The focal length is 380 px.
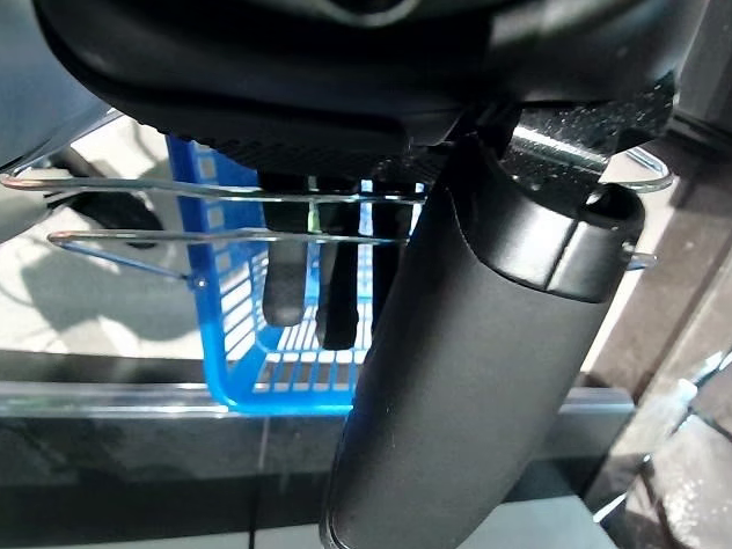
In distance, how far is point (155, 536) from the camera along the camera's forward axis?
2.197 feet

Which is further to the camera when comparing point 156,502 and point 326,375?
point 156,502

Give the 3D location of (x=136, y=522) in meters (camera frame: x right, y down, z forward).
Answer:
(-0.390, 0.422, 0.649)

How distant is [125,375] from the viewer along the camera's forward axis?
63.0 cm

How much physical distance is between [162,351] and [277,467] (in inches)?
11.46

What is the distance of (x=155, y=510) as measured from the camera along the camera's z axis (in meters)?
0.65

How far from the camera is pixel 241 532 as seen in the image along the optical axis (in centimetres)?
70.3

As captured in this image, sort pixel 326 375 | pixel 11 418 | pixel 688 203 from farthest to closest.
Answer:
pixel 688 203
pixel 11 418
pixel 326 375

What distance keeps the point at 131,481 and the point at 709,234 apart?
112.2cm

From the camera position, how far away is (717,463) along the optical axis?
2.627 ft

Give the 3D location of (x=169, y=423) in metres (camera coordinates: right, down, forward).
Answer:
(-0.299, 0.227, 0.583)

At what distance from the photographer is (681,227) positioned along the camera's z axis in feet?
2.47

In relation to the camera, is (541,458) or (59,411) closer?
(59,411)

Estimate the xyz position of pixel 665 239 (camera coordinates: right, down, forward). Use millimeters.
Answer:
(640, -75, 781)

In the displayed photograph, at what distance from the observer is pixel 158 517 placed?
0.65 m

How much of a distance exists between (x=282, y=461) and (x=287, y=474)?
0.114 feet

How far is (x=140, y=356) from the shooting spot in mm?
684

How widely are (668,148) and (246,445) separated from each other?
0.96 metres

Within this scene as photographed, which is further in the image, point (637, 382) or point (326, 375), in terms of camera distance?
point (637, 382)

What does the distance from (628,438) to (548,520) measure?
0.850 ft

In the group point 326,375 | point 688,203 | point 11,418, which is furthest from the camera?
point 688,203

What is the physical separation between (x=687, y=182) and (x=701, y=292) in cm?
22.7

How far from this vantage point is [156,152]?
1.871 ft
